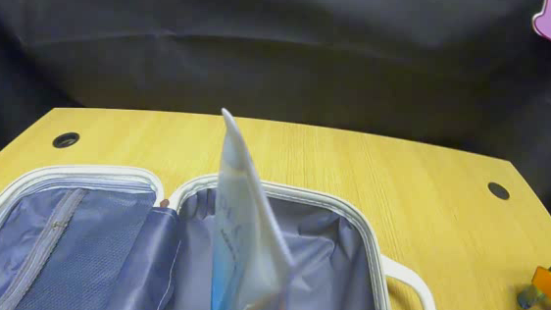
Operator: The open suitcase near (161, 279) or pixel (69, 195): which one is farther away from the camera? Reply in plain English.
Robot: Comparing pixel (69, 195) and the open suitcase near (161, 279), the more distant object is pixel (69, 195).
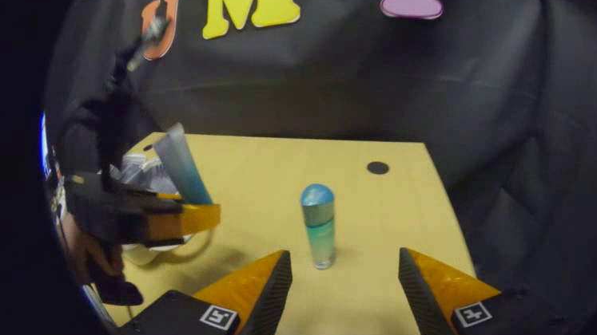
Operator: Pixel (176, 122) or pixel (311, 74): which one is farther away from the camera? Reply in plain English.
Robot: Comparing pixel (311, 74) and pixel (176, 122), the more distant object is pixel (176, 122).
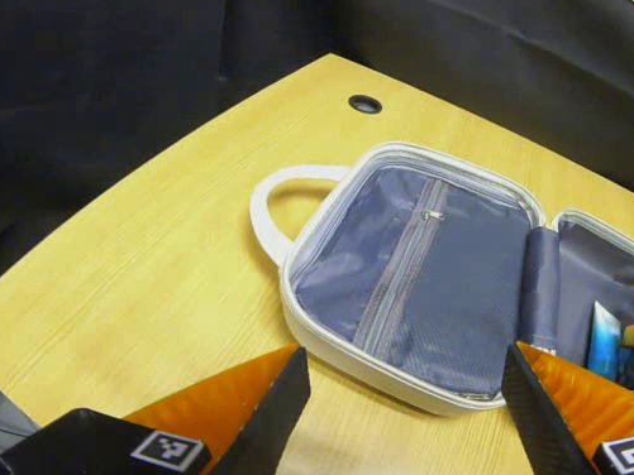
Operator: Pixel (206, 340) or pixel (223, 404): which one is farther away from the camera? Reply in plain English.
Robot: Comparing pixel (223, 404) and pixel (206, 340), the more distant object is pixel (206, 340).
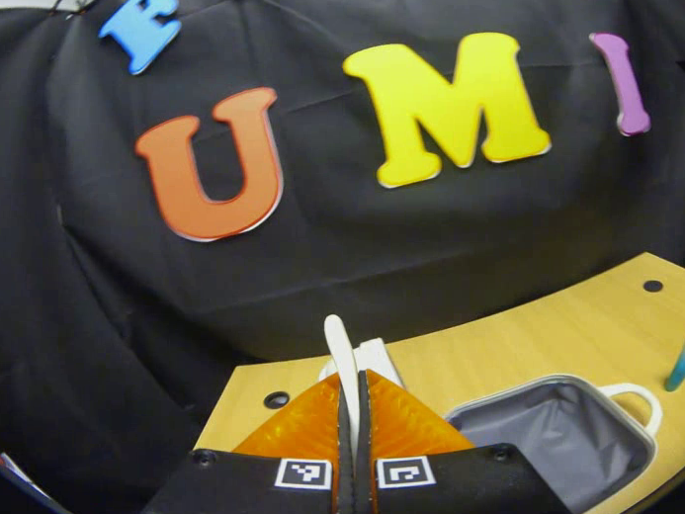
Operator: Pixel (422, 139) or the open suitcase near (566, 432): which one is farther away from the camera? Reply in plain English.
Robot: Comparing the open suitcase near (566, 432) and pixel (422, 139), the more distant object is pixel (422, 139).
